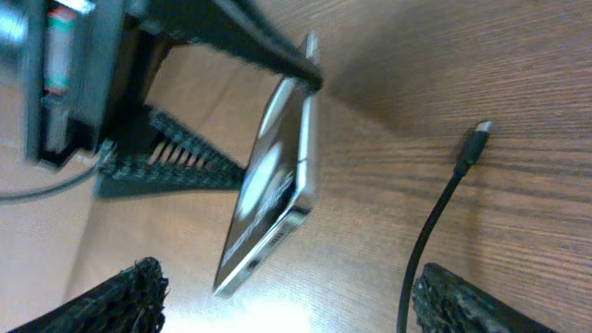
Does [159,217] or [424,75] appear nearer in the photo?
[424,75]

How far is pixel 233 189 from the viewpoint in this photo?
0.173 metres

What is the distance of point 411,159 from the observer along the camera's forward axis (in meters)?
0.189

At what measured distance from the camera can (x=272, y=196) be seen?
0.374 ft

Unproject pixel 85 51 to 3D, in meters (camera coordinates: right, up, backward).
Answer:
(-0.069, 0.038, -0.099)

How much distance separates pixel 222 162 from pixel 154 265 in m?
0.095

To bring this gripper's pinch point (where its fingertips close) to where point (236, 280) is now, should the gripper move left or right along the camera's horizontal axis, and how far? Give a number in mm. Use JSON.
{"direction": "left", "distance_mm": 22}

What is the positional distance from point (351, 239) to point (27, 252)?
78.0 cm

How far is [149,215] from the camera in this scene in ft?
1.505

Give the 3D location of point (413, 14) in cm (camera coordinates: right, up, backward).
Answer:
(8.8, 11.0, -21.7)

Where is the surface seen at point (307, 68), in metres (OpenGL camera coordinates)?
(0.006, 0.042, -0.132)

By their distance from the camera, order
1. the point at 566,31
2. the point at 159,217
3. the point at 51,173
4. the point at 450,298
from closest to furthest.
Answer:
the point at 450,298 → the point at 566,31 → the point at 159,217 → the point at 51,173

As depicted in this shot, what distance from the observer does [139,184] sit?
14.7cm

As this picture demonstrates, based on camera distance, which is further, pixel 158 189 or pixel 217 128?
pixel 217 128

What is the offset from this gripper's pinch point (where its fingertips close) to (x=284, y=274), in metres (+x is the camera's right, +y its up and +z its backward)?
(-0.007, -0.051, -0.142)

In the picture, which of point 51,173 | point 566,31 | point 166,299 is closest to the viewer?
point 566,31

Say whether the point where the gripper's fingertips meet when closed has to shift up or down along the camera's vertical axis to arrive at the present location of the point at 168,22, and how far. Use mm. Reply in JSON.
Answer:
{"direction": "up", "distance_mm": 81}

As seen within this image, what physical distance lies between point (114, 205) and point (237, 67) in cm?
41.2

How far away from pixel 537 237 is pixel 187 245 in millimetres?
328

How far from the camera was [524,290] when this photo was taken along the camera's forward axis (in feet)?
0.440

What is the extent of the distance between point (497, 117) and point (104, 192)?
205 mm

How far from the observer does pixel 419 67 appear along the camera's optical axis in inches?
7.96

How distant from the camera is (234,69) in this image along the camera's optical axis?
1.285 feet

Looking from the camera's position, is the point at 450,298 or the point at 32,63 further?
the point at 32,63

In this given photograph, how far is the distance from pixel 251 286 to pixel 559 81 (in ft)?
0.818

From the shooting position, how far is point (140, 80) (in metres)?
0.156

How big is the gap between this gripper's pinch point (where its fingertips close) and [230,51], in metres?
0.082
